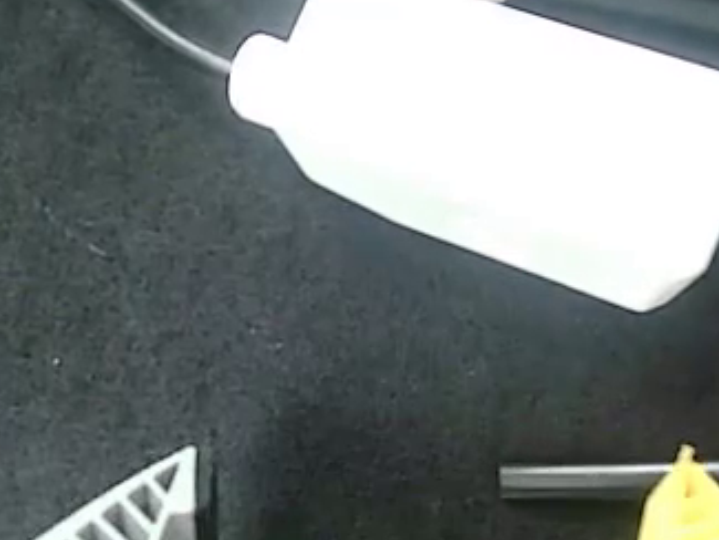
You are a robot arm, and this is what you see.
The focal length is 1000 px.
Seen from the camera, the spot at (454,388) lies at a depth of 15 centimetres.
Seen from the camera, the spot at (598,359) lies at a depth of 15 centimetres.
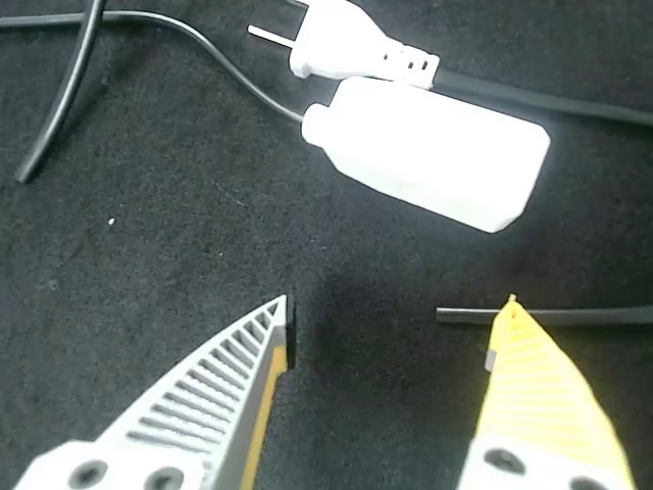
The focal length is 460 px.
Seen from the camera, the spot at (306,430) lies at a depth of 16 centimetres.
Seen from the camera, the spot at (618,409) lies at a depth of 13 centimetres.
